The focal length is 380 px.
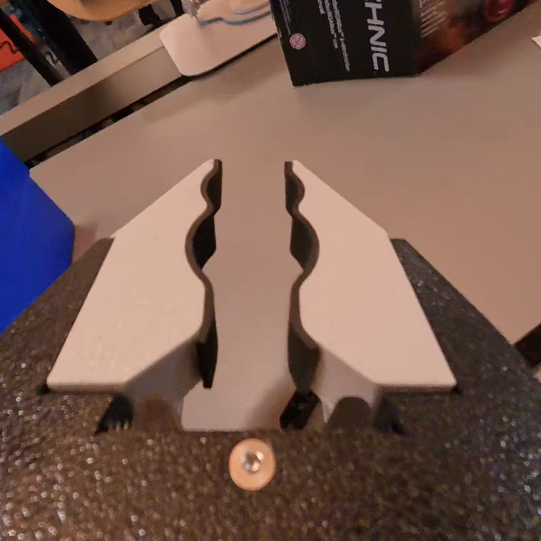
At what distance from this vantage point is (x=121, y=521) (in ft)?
0.165

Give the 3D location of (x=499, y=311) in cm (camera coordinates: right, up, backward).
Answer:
(8.9, -1.3, -15.8)

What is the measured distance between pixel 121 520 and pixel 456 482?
4.2cm

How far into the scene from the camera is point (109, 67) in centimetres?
41.4

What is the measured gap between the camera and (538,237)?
0.166 meters

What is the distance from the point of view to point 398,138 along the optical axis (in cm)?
21.6

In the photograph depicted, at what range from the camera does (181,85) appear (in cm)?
33.9

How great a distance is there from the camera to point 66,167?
1.061 feet

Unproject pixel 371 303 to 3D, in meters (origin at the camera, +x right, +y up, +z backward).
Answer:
(0.020, -0.005, -0.082)

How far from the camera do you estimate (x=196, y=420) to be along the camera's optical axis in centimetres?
17.7

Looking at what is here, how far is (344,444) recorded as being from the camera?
58 millimetres

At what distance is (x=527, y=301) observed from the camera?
15.7cm

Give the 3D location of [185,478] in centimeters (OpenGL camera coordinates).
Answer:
(-1.1, -2.5, -5.4)

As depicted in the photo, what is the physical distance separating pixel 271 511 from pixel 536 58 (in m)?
0.274
